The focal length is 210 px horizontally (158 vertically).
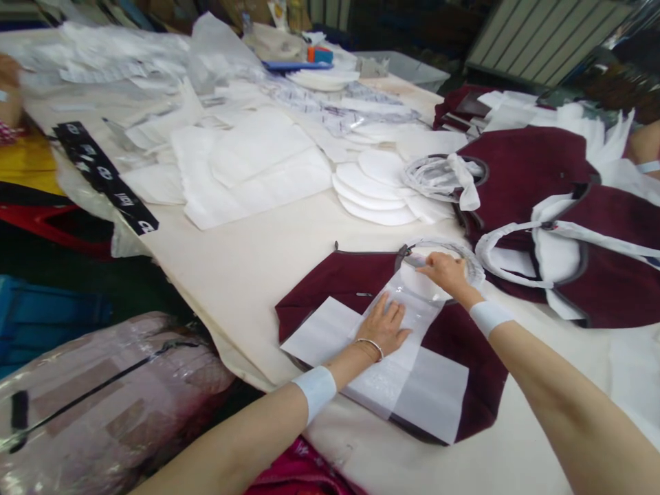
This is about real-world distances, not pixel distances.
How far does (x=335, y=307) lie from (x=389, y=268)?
17.9 centimetres

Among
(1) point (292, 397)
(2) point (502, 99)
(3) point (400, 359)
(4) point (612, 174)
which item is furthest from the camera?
(2) point (502, 99)

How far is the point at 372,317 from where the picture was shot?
444 millimetres

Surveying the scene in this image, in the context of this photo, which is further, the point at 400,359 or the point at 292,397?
the point at 400,359

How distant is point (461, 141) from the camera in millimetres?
775

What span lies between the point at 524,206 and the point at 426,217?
265 mm

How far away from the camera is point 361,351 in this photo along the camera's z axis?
0.381 metres

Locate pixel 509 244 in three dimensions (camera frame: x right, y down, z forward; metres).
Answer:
(0.526, -0.012, 0.556)

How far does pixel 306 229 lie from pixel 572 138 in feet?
2.827

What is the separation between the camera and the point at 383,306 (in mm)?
460

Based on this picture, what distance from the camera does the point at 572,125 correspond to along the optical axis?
23.57 inches

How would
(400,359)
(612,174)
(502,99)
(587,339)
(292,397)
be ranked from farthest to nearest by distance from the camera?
(502,99)
(612,174)
(587,339)
(400,359)
(292,397)

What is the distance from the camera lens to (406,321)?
0.461m

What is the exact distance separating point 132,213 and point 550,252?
1.083 m

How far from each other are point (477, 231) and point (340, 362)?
55.3 centimetres

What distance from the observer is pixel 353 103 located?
3.284ft

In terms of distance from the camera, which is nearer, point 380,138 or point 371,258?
point 371,258

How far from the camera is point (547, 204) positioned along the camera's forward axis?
47.7cm

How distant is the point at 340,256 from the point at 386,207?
0.270 metres

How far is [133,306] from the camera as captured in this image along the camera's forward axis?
4.247 feet

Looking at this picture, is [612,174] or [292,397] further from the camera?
[612,174]

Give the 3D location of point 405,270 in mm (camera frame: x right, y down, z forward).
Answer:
(192, 75, 514)

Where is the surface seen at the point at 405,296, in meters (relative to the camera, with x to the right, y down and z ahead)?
(0.177, 0.152, 0.478)
